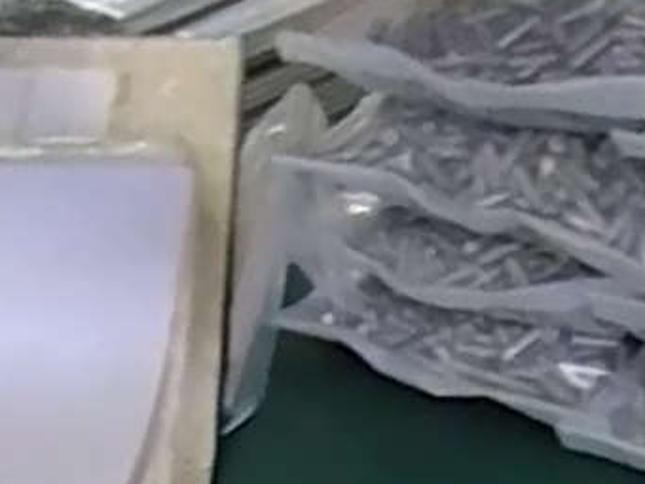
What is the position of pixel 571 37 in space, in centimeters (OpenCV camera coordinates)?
(9.9, -8.1, 47.3)

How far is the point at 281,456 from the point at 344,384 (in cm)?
4.5

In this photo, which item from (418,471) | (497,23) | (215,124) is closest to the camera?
(497,23)

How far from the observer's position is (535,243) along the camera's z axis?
1.674ft

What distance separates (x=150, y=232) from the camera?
57.9 cm

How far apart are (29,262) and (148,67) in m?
0.179

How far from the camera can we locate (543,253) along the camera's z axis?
51.2cm

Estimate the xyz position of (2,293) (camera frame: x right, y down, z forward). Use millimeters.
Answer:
(-144, 23, 560)

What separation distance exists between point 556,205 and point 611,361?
9.0cm

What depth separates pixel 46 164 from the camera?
0.621 meters

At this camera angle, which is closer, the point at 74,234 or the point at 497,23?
the point at 497,23

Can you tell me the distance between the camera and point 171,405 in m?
0.520

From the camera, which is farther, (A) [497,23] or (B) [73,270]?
(B) [73,270]

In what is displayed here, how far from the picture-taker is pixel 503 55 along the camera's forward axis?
0.478 m

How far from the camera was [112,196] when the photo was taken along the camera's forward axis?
59.7 cm

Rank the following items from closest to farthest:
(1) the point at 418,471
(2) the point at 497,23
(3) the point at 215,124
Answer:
(2) the point at 497,23 < (1) the point at 418,471 < (3) the point at 215,124

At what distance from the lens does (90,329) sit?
0.534 metres

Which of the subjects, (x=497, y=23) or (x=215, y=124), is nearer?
(x=497, y=23)

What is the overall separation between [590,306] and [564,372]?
36mm

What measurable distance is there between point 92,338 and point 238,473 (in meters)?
0.089

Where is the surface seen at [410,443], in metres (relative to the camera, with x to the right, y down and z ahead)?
(0.040, 0.091, 0.543)

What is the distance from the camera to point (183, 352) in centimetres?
54.0

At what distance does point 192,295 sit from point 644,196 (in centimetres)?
21.2
